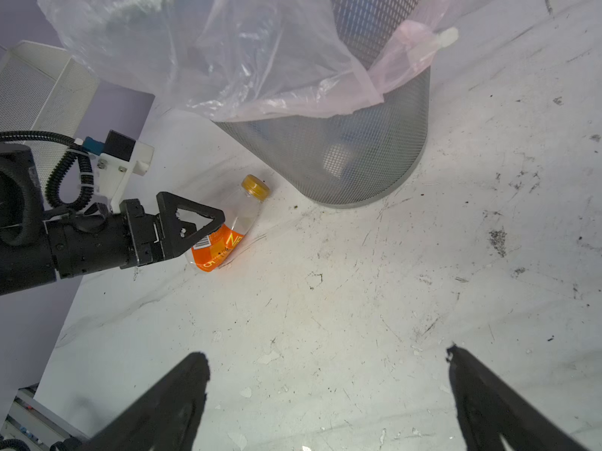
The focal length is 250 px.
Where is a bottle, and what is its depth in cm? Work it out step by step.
Position in the image: (212, 249)
Edge pixels: (197, 268), (261, 181)
Apparent size = sqrt((261 - 197)^2 + (268 - 181)^2) = 108 px
True size ≈ 15.2 cm
Depth = focal length * true size / apparent size = 250 * 15.2 / 108 = 35.2 cm
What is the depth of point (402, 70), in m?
0.166
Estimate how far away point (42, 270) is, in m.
0.227
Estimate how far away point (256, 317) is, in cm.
34.9
